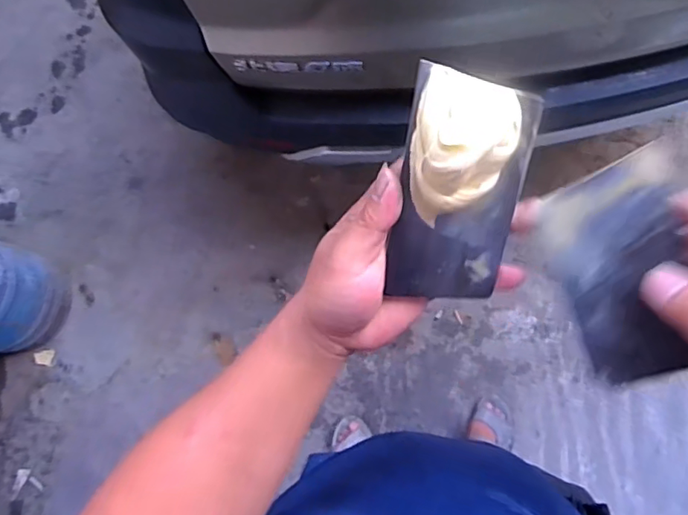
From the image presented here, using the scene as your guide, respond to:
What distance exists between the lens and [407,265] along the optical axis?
329 millimetres

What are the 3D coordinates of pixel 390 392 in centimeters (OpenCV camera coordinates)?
(12.7, 33.9, 147.3)

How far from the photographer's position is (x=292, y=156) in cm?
112.7

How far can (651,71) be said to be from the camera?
2.696 feet

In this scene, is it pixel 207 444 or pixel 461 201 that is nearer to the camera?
pixel 461 201

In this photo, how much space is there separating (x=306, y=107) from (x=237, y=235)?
31.64 inches

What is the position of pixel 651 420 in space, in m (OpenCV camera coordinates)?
(0.743, 0.385, 1.338)

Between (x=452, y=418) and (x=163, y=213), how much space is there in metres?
0.988

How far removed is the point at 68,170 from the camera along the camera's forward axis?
164.5 cm

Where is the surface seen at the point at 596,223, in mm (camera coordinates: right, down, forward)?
(141, -20, 298)

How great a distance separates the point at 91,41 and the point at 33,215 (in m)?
0.599

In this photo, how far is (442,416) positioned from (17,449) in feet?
3.470

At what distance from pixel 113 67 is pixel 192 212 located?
0.551 m

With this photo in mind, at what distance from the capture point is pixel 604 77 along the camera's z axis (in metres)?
0.831

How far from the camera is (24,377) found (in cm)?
154.3

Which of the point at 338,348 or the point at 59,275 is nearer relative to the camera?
the point at 338,348

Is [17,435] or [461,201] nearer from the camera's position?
[461,201]

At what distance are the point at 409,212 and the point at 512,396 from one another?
3.993 ft

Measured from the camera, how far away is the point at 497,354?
1442mm

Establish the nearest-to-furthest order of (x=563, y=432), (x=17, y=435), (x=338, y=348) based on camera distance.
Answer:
1. (x=338, y=348)
2. (x=563, y=432)
3. (x=17, y=435)

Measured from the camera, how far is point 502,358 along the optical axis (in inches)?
56.77

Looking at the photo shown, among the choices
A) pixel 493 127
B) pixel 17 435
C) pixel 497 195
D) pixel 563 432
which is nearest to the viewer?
pixel 493 127

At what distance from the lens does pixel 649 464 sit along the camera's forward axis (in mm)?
1311
